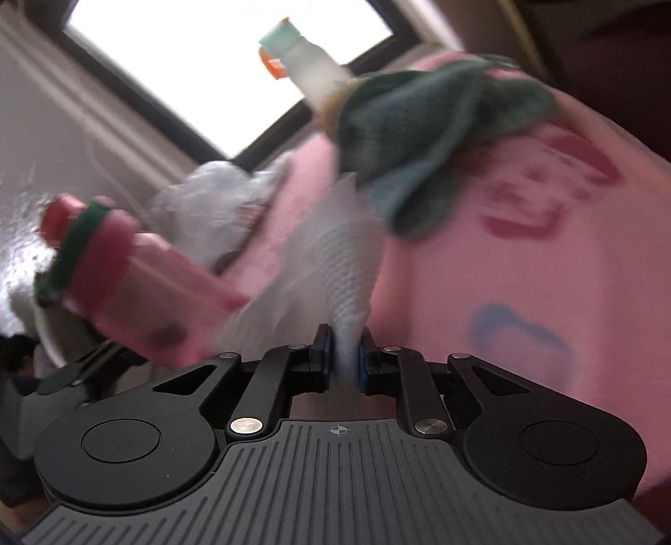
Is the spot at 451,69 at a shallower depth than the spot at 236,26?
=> Yes
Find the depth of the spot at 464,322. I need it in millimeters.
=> About 142 millimetres
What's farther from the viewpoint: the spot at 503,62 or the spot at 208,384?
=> The spot at 503,62
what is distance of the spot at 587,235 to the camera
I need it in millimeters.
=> About 115 millimetres
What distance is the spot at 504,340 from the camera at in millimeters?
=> About 122 millimetres
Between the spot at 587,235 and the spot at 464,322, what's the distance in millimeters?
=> About 77 millimetres
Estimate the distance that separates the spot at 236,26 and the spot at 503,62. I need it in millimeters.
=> About 486 millimetres
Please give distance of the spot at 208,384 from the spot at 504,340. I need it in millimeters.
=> About 117 millimetres
